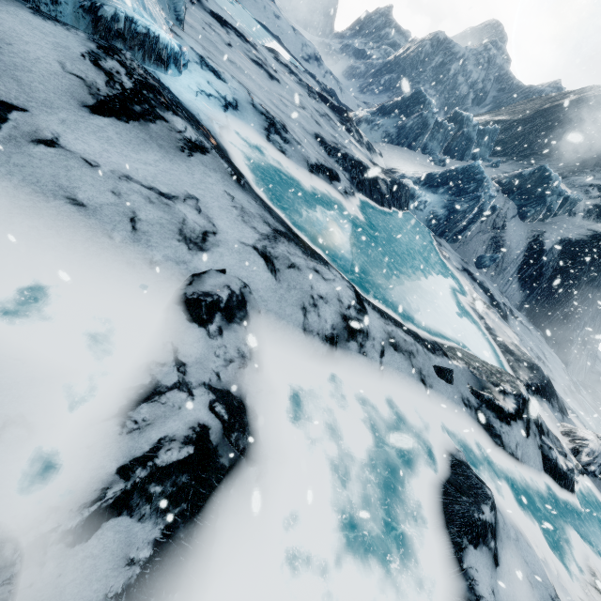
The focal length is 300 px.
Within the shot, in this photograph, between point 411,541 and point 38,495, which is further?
point 411,541

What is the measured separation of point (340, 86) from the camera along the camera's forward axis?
52.0 metres

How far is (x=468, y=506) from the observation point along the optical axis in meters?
4.66

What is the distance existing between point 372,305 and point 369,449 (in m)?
3.35

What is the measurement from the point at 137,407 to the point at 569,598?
27.0ft

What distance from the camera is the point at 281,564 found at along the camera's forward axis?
9.78 feet

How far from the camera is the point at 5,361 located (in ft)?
8.22

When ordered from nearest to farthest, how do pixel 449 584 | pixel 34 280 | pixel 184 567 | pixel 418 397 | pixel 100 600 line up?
pixel 100 600 < pixel 184 567 < pixel 34 280 < pixel 449 584 < pixel 418 397

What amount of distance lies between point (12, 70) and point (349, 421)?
259 inches

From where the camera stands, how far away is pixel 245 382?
372 cm

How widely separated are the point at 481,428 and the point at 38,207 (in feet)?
31.1

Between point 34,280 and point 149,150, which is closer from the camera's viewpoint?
point 34,280

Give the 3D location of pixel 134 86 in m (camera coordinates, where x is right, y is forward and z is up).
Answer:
(-2.83, 5.13, 3.65)

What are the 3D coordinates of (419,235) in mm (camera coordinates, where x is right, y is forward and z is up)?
(8524, 21562, 4683)

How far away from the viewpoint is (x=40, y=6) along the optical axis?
5609mm

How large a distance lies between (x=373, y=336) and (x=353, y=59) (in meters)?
95.2

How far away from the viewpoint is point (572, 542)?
7184mm

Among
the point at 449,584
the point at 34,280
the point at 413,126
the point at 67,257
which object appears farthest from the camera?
the point at 413,126

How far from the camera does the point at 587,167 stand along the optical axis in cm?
3622

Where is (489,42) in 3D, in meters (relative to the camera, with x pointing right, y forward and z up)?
(46.79, 74.31, 63.75)

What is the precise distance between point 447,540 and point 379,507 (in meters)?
1.12

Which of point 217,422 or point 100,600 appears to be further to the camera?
point 217,422

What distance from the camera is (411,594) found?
378 cm
